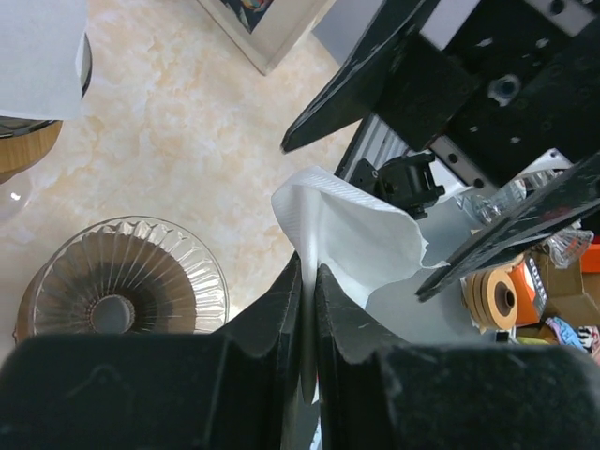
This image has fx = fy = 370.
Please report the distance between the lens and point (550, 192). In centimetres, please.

~14.2 cm

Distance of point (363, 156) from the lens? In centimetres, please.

~66.4 cm

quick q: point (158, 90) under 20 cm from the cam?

No

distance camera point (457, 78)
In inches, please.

~7.1 in

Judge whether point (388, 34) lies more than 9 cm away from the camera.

Yes

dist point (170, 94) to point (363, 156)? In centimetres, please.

~34.9 cm

